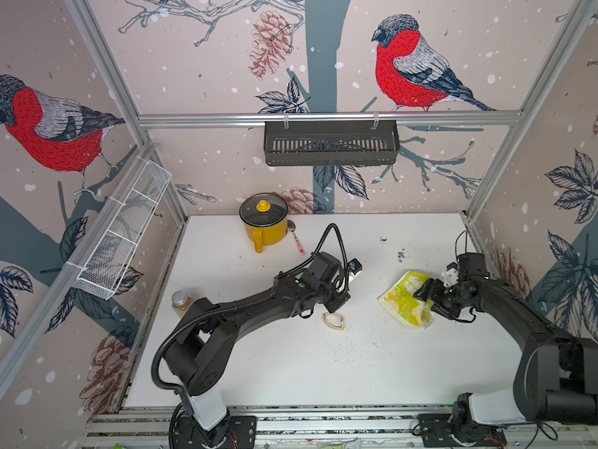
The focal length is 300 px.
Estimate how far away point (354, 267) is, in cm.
77.6
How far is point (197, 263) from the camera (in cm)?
108.6
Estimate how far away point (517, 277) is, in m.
0.98
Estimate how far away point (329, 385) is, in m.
0.83
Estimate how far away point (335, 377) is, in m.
0.85
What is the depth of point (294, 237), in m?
1.16
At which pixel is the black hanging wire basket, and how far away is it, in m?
(329, 144), 1.062 m
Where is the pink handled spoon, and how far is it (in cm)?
(291, 225), 118.7 cm
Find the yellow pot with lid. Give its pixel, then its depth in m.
(264, 215), 1.104 m
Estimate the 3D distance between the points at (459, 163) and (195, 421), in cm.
111.7
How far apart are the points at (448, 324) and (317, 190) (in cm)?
65.7
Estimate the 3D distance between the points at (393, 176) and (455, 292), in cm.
54.3
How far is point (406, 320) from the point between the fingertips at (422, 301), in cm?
7.4
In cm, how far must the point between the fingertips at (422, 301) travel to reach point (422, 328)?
9.0
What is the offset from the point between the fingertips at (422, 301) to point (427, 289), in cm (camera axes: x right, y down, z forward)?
-1.7, -4.9, -7.9
